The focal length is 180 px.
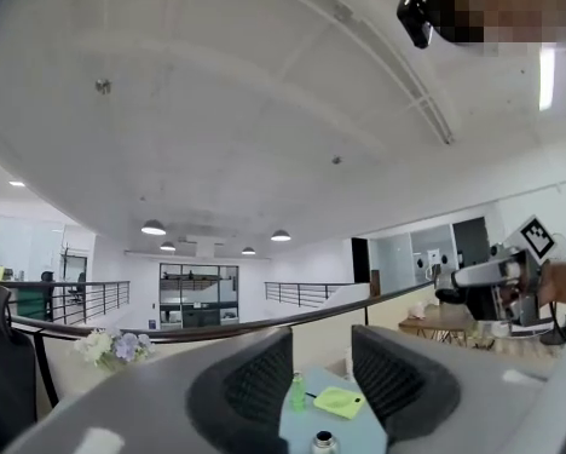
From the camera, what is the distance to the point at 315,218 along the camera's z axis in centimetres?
498.4

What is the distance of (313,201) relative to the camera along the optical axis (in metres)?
4.830

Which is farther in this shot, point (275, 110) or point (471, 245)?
point (471, 245)

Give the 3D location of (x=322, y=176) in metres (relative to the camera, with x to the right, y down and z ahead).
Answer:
(0.862, -1.153, 3.959)

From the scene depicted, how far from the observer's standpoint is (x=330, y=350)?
928 millimetres

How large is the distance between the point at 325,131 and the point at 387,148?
4.207ft

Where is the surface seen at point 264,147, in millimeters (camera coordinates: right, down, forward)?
(-356, -1434, 3180)

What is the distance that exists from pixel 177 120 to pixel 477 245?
6.306 meters

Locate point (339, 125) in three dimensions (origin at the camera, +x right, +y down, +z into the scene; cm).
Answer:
(86.5, -166.4, 266.5)

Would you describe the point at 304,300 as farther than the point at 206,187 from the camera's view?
Yes

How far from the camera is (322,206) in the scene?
474.7cm

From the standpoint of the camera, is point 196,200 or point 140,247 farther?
point 140,247

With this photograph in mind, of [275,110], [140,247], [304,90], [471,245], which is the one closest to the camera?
[304,90]

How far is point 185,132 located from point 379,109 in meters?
3.048

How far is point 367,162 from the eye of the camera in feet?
11.397

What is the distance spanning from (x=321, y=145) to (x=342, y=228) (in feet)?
6.613

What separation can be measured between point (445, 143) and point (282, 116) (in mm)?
2839

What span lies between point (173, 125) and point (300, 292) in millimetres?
5050

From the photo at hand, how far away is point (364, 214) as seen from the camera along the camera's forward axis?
3.746 meters

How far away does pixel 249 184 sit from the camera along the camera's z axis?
13.687ft

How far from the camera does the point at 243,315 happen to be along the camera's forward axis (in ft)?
18.303

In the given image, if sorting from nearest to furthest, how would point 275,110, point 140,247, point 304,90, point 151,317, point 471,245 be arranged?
point 304,90, point 275,110, point 471,245, point 151,317, point 140,247

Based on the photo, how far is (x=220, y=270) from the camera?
6.341 metres
